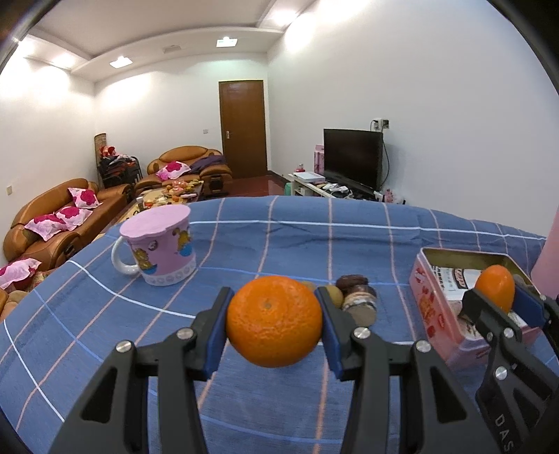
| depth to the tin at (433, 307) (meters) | 0.161 |
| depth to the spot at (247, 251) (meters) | 0.310 |
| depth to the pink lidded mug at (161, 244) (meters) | 0.229 |
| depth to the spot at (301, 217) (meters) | 0.315 |
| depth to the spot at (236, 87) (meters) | 3.421 |
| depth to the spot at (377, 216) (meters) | 0.294 |
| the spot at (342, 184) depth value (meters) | 1.775 |
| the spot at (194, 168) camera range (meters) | 3.140 |
